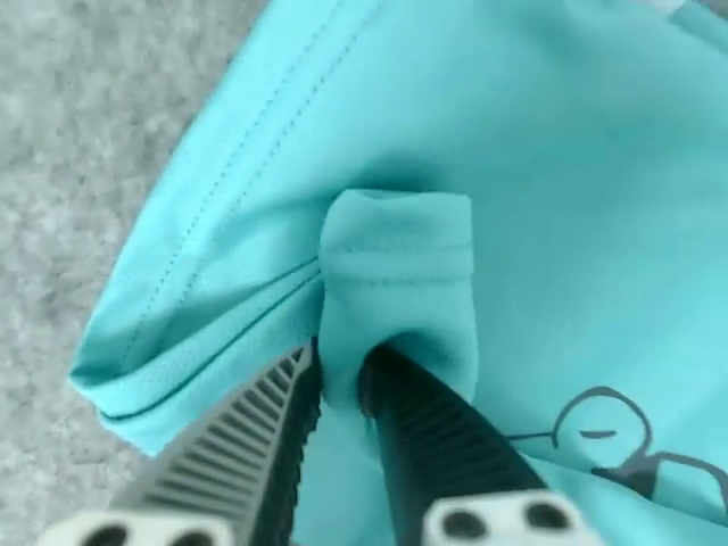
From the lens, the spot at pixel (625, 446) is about 5.8 inches away.
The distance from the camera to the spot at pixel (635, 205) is 4.9 inches.
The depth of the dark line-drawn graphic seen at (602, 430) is 5.7 inches.
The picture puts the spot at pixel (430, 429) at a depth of 3.8 inches.
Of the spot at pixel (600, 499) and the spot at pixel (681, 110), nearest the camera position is the spot at pixel (681, 110).
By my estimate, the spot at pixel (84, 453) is 5.9 inches from the camera.
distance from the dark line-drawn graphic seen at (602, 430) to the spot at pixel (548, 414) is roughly 0.7 inches
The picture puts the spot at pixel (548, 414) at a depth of 5.6 inches.
